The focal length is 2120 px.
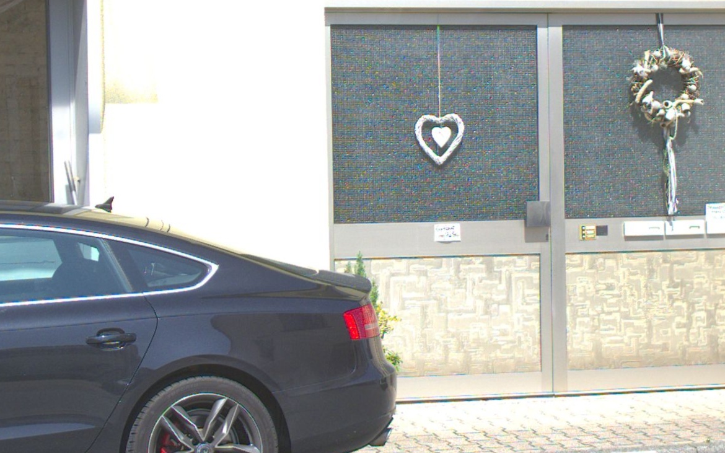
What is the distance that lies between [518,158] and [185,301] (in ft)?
13.2

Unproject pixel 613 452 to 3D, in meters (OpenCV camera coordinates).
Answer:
(1.32, 1.19, 11.28)

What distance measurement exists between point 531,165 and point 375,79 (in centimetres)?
112

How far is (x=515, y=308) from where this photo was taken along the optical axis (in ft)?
41.6

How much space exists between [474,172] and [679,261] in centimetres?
142

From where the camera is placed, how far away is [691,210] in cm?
1292

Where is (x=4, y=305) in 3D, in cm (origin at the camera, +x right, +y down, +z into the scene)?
(-172, 38, 1015)

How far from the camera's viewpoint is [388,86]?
12.4 meters

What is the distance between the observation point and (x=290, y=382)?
894 centimetres

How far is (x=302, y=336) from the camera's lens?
357 inches

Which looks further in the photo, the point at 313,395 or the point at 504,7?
the point at 504,7

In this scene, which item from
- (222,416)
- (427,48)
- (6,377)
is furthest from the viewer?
(427,48)

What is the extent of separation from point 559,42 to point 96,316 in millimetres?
4808

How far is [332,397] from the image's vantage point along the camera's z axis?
9086 millimetres

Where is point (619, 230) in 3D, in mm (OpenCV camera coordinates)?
(1549, 28, 12858)

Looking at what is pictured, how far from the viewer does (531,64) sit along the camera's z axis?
41.5ft

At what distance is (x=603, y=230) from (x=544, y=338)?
0.73m

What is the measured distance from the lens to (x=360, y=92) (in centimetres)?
1236

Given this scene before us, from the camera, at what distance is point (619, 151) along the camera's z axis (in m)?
12.9

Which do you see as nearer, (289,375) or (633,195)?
(289,375)

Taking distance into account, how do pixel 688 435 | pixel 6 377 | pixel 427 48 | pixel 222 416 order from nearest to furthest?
pixel 6 377
pixel 222 416
pixel 688 435
pixel 427 48

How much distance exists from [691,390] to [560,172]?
156cm
